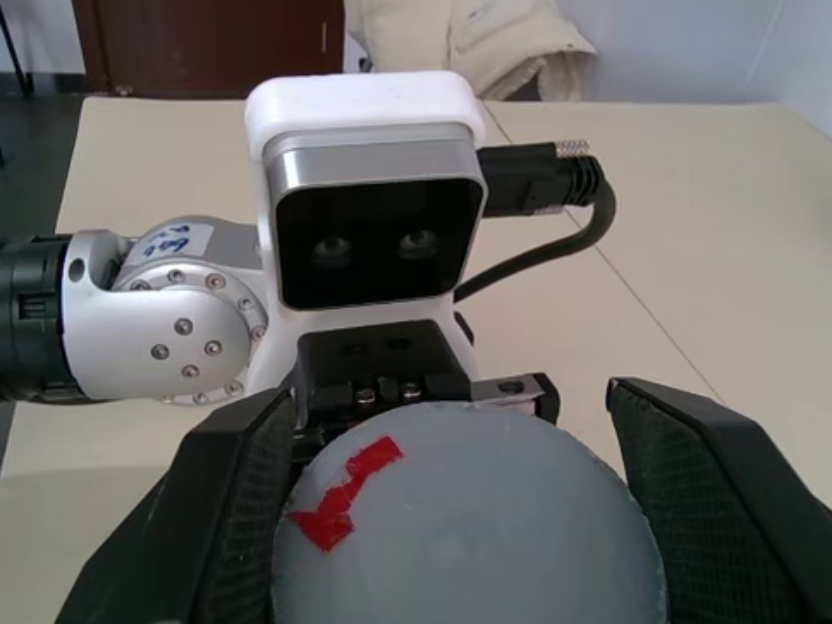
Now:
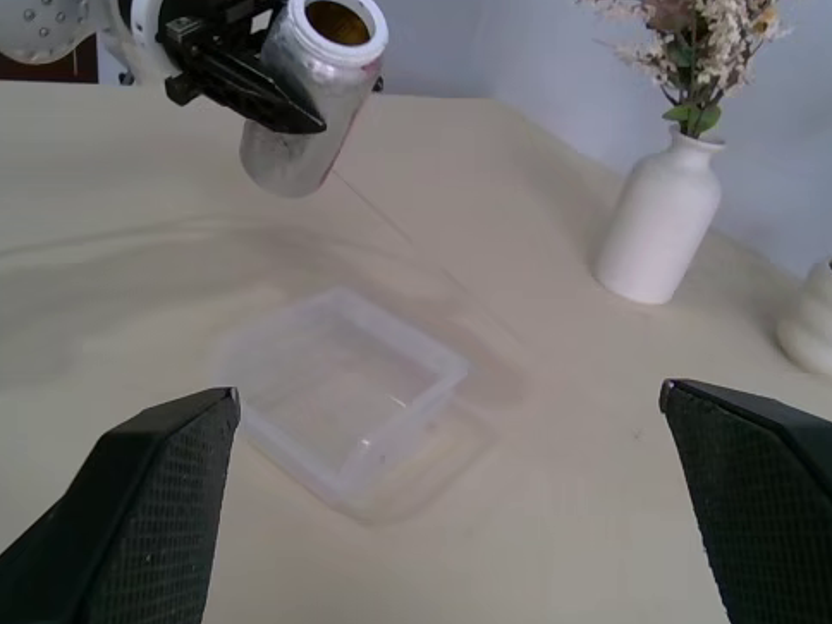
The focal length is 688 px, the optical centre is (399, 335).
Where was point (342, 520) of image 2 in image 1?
out of view
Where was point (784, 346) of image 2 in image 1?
out of view
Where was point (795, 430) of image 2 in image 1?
on the gripper
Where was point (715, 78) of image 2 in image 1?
out of view
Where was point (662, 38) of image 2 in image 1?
out of view
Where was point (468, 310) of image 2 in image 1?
hidden
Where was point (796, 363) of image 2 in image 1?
out of view
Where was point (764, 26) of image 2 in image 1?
out of view
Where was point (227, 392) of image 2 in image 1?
on the gripper
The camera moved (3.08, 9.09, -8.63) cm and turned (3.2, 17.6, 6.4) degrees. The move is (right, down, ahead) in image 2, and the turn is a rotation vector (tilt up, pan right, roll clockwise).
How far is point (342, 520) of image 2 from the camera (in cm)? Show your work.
In image 1: out of view, so can't triangulate
Depth by eye ≈ 32.8 cm
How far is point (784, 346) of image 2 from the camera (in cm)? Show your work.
In image 1: out of view, so can't triangulate
Depth by eye ≈ 57.2 cm
